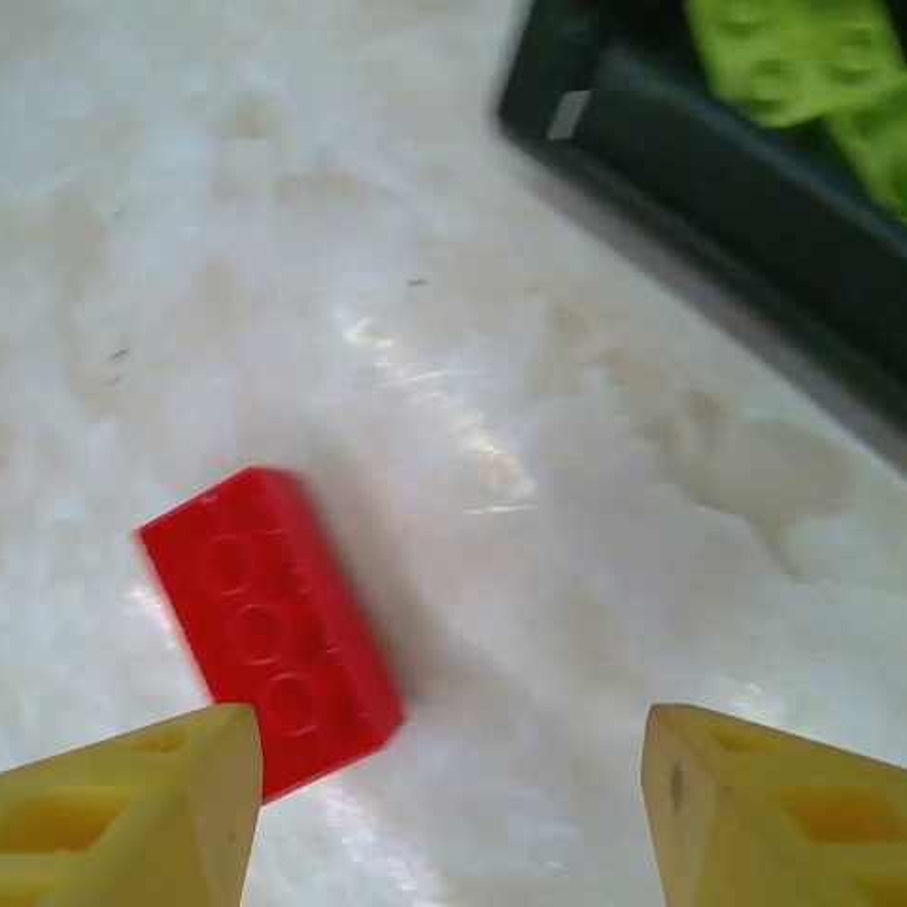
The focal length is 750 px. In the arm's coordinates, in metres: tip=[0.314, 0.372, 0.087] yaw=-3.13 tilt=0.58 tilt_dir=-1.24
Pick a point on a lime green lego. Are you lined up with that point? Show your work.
Lime green lego: at (785, 61)
Where the gripper would land: (518, 650)
Offset right in the image ≈ 0.056 m
Offset up in the image ≈ 0.115 m
Image right, in the arm's axes = (cos(yaw), sin(yaw)) = (cos(-3.13), sin(-3.13)) = (-1.000, -0.012)
Image up, in the arm's axes = (-sin(yaw), cos(yaw)) = (0.012, -1.000)
Move = offset right × image right + offset up × image up = 0.056 × (-1.000, -0.012) + 0.115 × (0.012, -1.000) = (-0.055, -0.116) m
New position = tip + move = (0.314, 0.372) + (-0.055, -0.116) = (0.259, 0.256) m
Distance to move = √((-0.055)² + (-0.116)²) = 0.128 m
Lined up (within 0.02 m)? 0.128 ≥ 0.02, so no
